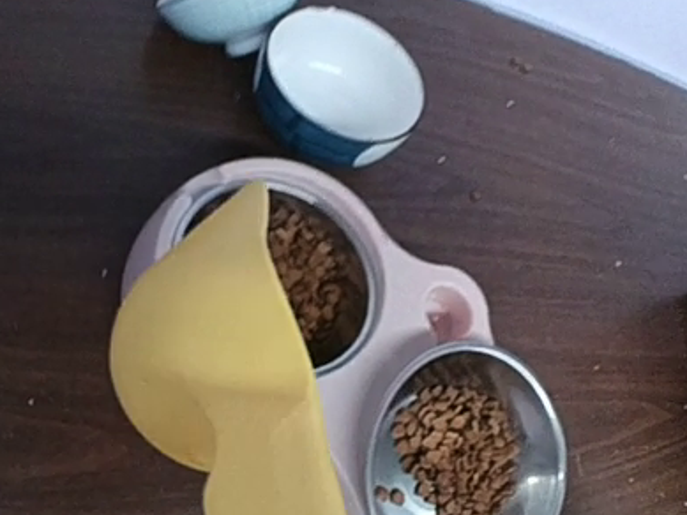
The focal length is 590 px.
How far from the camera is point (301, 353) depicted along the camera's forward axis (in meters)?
0.115

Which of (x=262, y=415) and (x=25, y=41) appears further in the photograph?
(x=25, y=41)

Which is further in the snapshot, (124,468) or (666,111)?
(666,111)

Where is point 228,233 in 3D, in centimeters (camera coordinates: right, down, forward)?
(-2.7, -0.6, 13.8)

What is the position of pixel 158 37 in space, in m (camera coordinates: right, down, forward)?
(-0.135, -0.165, 0.407)

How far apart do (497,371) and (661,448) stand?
243 millimetres

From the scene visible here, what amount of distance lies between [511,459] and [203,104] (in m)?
0.314

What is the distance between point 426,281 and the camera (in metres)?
0.352

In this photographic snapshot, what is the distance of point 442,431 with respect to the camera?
33.5 centimetres

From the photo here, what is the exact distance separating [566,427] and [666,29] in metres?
0.549

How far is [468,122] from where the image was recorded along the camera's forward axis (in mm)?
500

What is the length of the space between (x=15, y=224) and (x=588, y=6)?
64.2 cm

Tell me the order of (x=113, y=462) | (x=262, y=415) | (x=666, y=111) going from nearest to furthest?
(x=262, y=415), (x=113, y=462), (x=666, y=111)

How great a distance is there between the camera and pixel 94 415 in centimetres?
29.4

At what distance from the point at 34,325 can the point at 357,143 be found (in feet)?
0.717

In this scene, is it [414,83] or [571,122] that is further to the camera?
[571,122]

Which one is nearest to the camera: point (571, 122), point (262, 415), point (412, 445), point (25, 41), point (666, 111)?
point (262, 415)

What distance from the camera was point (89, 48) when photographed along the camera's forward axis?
1.246ft

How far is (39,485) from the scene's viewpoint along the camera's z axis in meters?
0.267

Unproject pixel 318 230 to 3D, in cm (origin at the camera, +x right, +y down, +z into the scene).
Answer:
(-1.5, -1.6, 35.5)

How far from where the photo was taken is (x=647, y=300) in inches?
20.26

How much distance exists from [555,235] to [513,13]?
0.278 meters

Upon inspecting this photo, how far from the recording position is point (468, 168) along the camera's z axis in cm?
47.8
